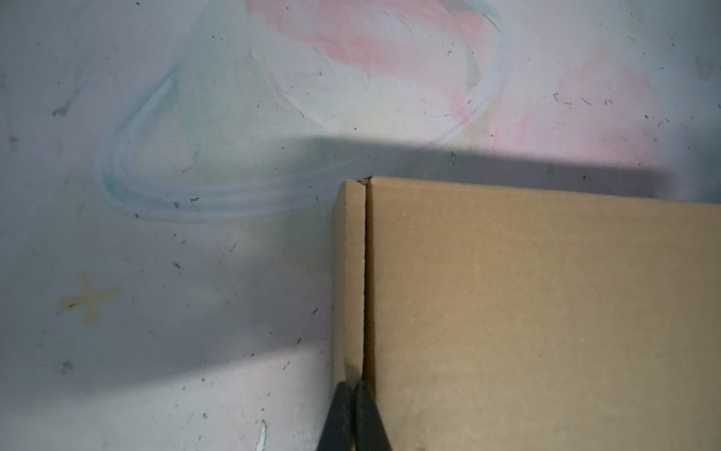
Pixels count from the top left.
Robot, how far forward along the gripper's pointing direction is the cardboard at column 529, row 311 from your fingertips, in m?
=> 0.030 metres
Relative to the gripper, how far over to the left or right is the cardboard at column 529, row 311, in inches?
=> 3.3 inches to the right
